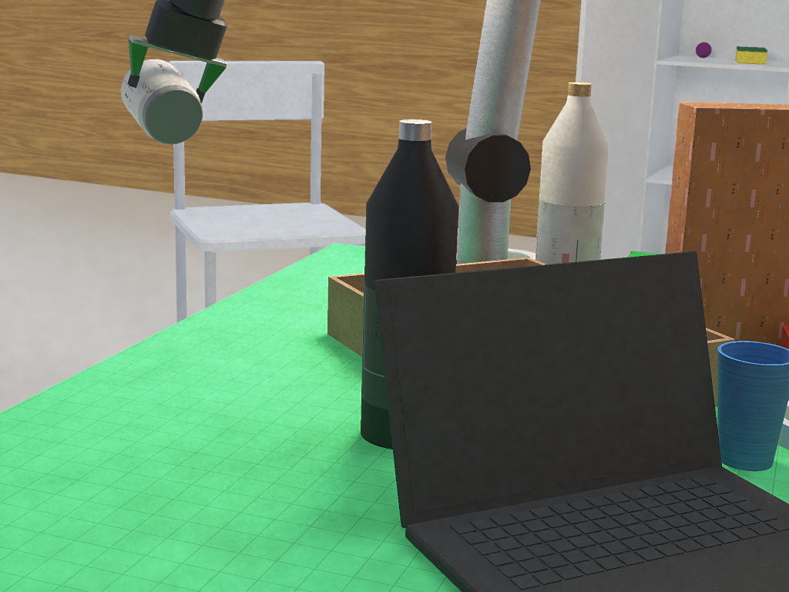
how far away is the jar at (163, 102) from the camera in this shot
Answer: 1497 mm
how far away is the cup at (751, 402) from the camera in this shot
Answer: 1092 mm
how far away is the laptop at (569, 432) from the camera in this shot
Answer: 1029 mm
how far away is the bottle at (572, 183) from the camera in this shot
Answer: 1548 mm
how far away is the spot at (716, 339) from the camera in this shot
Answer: 1267 mm
